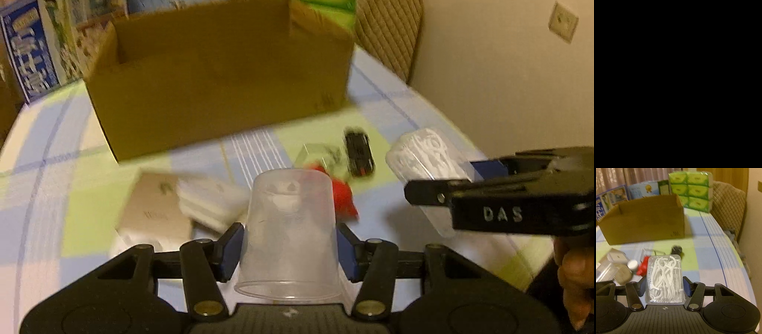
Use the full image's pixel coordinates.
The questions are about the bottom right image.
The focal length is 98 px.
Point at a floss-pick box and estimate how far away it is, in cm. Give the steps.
Position in the image: (665, 280)
Opposite edges: (646, 281), (682, 279)
Size in the image = √((682 - 646)² + (281 - 279)²) = 36 px
Real size ≈ 4.9 cm
Distance from the camera = focal length × real size / size in the image = 98 × 4.9 / 36 = 13.3 cm
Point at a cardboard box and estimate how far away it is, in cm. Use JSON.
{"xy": [644, 222], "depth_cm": 31.2}
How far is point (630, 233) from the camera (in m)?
0.347
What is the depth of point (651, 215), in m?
0.292
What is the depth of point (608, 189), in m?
1.203
